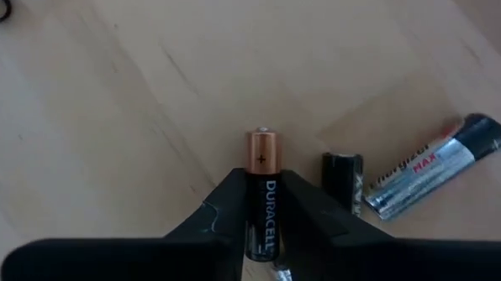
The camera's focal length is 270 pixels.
If a zoomed-in crop is centered on the copper-capped battery located at (x=262, y=137) and I want it on the sharp battery located at (x=466, y=143) instead, which way do I slide the crop, left or right? right
Split the photo with one vertical cut so the sharp battery located at (x=466, y=143) and the copper-capped battery located at (x=262, y=137) land in different parts: is the copper-capped battery located at (x=262, y=137) in the right or left part? left
If I push the small black-and-copper cylindrical battery located at (x=341, y=166) from its left side, will it move away from the centre or toward the centre of the photo? away from the centre
